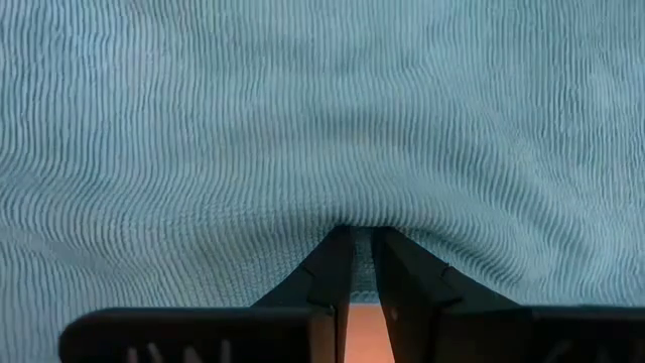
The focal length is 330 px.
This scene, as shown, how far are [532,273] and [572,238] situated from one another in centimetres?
1.7

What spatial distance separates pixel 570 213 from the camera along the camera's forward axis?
0.336ft

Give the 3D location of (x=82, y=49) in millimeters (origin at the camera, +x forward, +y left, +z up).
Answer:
(94, 71, 39)

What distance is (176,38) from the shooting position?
9.6 cm

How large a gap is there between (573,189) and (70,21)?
162 mm

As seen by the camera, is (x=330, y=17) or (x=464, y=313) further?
(x=330, y=17)

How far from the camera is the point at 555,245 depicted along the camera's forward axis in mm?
103

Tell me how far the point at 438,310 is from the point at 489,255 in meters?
0.053

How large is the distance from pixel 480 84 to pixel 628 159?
0.179ft

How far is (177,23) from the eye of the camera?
0.316ft

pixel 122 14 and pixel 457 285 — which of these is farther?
pixel 122 14

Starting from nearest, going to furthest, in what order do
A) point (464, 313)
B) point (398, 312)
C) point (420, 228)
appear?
point (464, 313) < point (398, 312) < point (420, 228)

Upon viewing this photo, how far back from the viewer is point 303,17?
0.099 metres

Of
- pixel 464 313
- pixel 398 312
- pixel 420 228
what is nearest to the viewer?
pixel 464 313

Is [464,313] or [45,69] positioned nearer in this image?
[464,313]

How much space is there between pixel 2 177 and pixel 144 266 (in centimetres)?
4.6

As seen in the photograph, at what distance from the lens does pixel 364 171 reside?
0.320ft

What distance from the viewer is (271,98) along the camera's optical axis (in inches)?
3.80

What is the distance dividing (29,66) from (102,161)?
0.033 m

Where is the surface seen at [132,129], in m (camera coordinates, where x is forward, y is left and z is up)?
(0.095, 0.057, 0.016)

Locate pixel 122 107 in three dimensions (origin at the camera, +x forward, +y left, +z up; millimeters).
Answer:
(95, 60, 23)

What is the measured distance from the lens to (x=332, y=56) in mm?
99

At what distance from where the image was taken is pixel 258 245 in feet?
0.315
